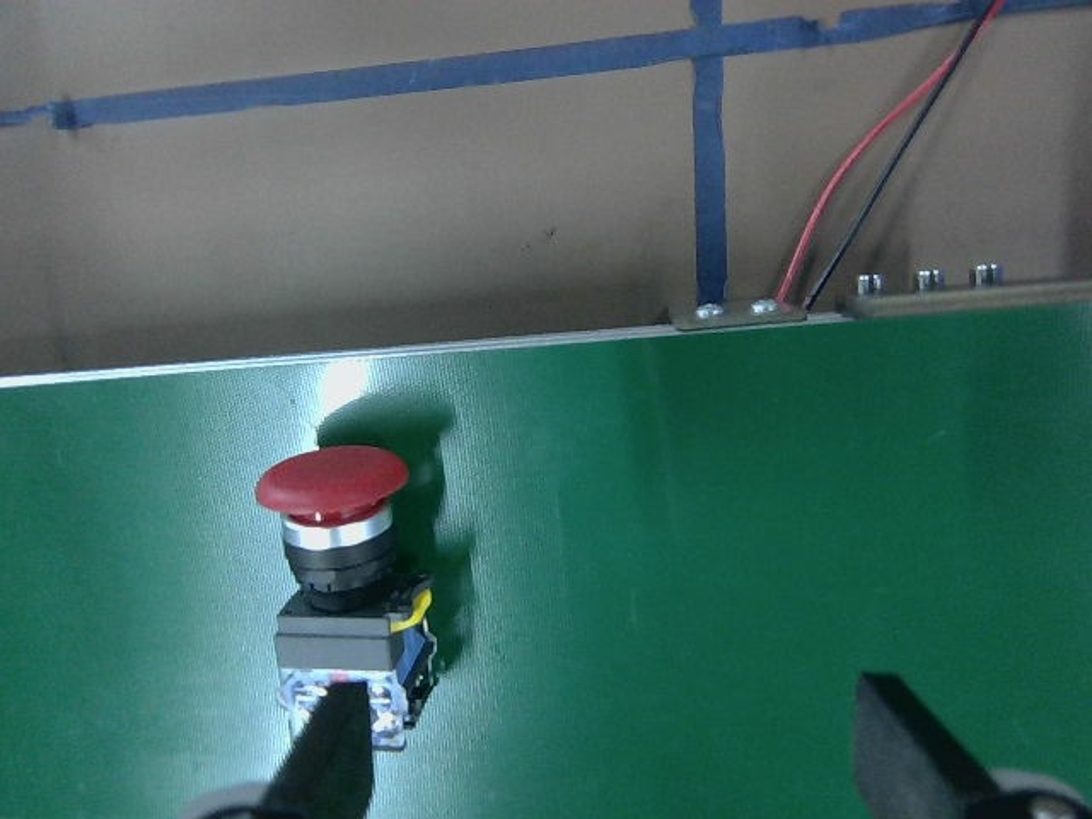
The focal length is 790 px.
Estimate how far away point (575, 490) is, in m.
0.22
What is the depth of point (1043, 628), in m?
0.21
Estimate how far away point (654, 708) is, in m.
0.23
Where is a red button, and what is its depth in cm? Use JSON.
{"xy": [335, 485], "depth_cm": 20.7}
